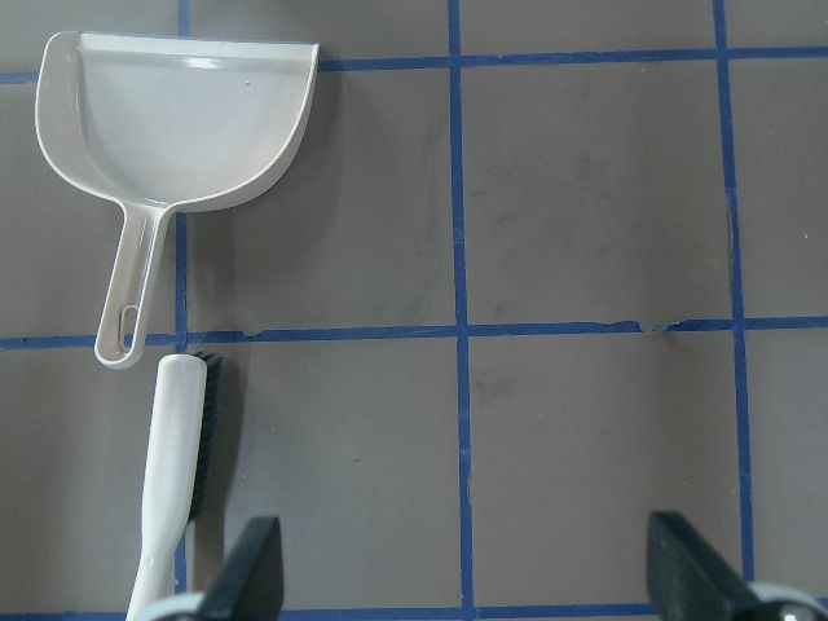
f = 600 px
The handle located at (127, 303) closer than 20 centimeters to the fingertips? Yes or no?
No
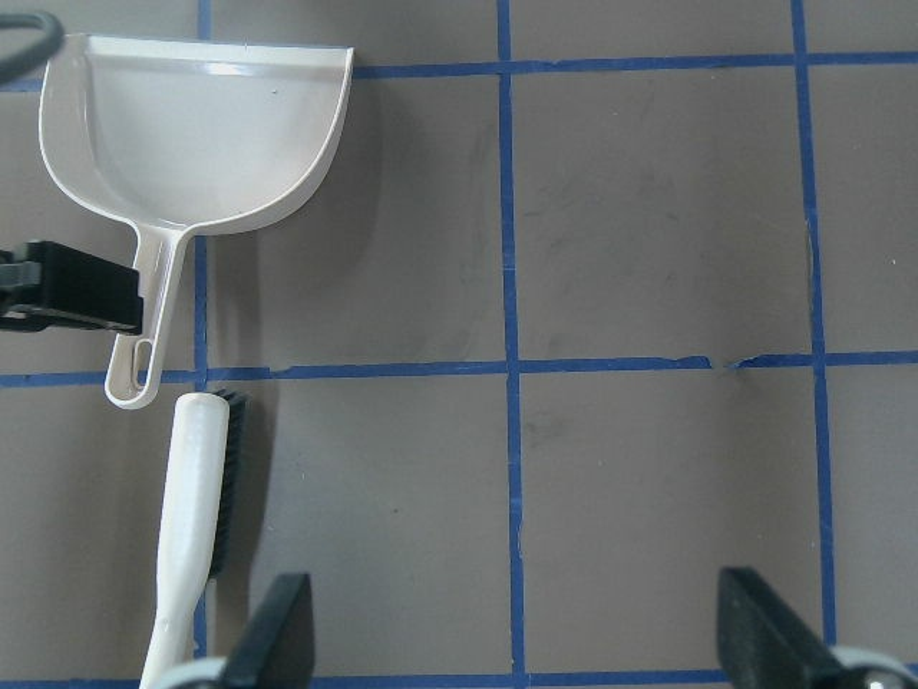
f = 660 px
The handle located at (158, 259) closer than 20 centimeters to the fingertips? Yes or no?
No
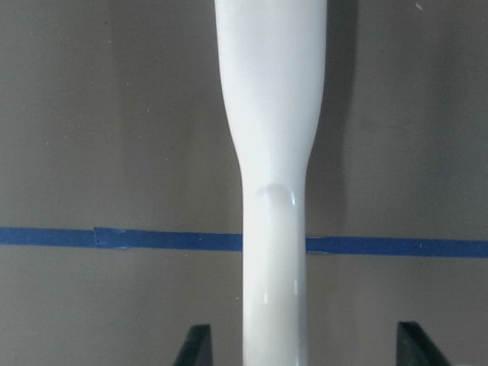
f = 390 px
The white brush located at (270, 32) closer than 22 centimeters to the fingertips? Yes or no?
Yes
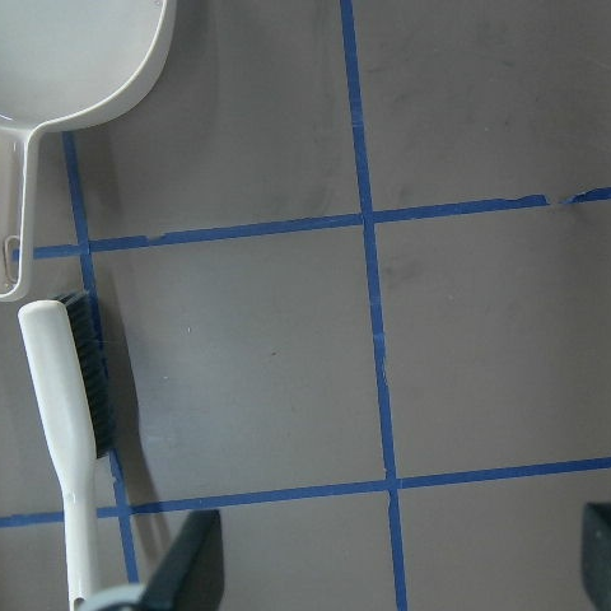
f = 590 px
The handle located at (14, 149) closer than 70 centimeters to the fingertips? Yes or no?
Yes
